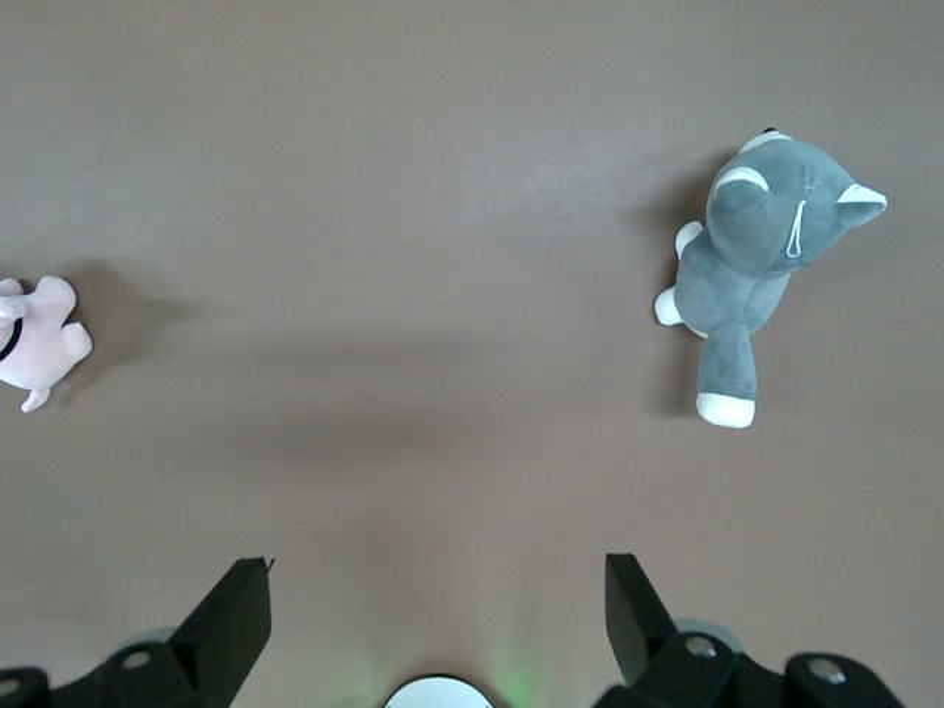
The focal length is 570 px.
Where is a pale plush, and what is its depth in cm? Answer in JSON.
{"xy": [37, 344], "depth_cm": 57.9}
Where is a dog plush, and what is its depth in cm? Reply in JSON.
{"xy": [760, 258], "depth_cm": 49.2}
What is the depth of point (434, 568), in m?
0.690
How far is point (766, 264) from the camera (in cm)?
49.5
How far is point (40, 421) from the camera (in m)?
0.661
